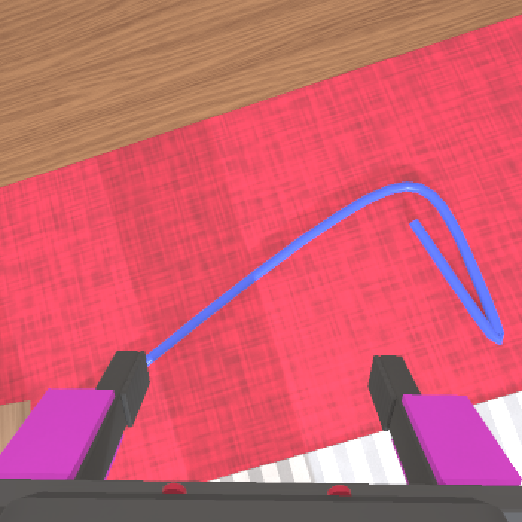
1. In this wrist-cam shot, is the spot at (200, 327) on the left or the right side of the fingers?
left
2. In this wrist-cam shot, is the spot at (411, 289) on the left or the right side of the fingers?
right
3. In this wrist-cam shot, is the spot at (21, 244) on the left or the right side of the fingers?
left
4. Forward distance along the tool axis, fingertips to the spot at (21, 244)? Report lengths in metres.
0.155 m
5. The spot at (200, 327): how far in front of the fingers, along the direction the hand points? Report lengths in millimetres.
108 mm
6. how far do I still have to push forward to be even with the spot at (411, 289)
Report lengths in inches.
4.5 in
